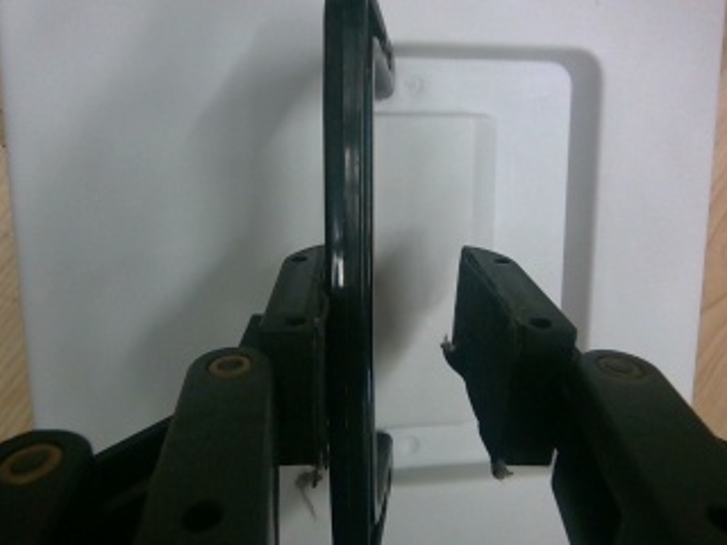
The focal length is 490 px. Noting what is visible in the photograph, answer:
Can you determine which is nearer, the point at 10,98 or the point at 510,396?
the point at 510,396

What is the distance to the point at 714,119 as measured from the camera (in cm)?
15.3

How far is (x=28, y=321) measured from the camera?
0.140m

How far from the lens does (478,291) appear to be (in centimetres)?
9.4

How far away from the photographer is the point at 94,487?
0.059 meters

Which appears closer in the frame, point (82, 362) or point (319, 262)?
point (319, 262)

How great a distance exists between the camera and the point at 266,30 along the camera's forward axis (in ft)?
0.459

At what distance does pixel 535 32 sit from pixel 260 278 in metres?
0.108

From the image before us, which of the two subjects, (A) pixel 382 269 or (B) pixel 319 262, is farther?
(A) pixel 382 269

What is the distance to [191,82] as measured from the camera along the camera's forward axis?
0.139 m

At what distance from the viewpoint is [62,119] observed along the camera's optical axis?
13.6 centimetres

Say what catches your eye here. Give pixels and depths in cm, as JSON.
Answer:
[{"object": "lid", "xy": [153, 171], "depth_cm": 14.1}, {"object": "handle", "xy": [348, 171], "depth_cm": 8.1}]

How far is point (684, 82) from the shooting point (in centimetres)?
15.0

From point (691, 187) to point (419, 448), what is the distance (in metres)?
0.117

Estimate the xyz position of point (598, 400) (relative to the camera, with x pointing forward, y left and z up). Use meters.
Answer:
(0.066, -0.031, -0.017)

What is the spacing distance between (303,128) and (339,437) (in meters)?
0.094

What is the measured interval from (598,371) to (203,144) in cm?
11.8

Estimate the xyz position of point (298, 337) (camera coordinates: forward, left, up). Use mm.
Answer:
(72, 10, -10)
